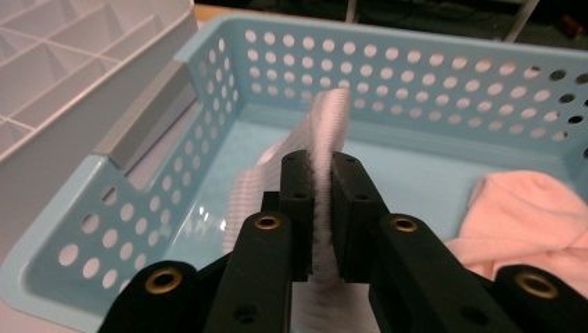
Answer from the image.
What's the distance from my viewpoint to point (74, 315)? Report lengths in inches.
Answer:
approximately 3.9 inches
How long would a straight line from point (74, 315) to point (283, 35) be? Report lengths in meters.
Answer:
approximately 0.201 meters
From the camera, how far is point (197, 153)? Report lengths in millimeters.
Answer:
approximately 215 millimeters
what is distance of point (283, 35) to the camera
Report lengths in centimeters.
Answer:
approximately 22.2 centimeters
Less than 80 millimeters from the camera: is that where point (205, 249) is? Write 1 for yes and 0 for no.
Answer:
0
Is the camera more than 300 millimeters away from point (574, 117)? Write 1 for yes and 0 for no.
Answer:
0
